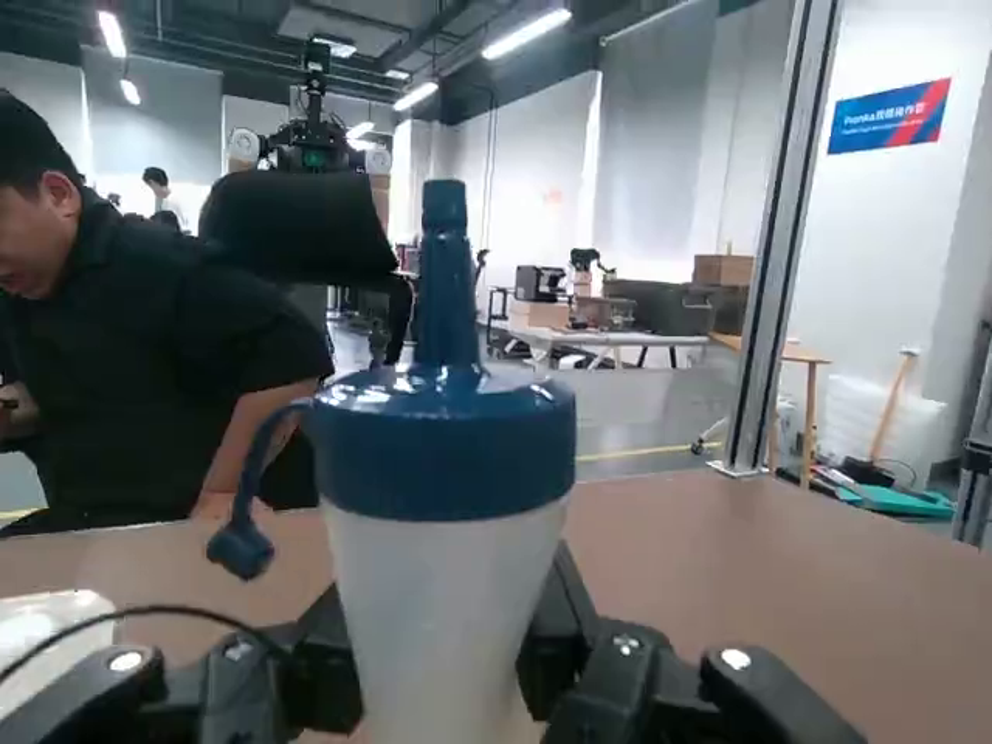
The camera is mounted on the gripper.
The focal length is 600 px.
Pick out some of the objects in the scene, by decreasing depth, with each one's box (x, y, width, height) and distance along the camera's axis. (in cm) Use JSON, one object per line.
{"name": "blue wall sign", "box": [828, 78, 124, 77], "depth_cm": 303.8}
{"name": "cardboard box", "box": [693, 254, 62, 33], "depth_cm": 296.6}
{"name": "cardboard box", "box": [508, 299, 61, 30], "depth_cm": 248.6}
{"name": "white table", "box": [493, 322, 215, 48], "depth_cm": 233.1}
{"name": "white plastic container", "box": [0, 591, 116, 128], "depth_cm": 26.9}

